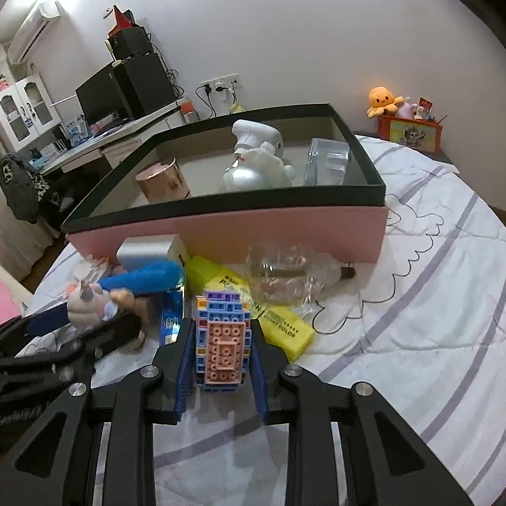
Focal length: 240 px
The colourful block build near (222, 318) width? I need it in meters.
0.023 m.
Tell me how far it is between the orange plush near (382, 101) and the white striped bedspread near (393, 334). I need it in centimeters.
115.5 cm.
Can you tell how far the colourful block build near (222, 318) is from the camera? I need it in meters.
0.098 m.
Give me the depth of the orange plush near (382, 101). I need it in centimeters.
68.2 cm.
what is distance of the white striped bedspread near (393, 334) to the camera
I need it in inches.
4.1 in.
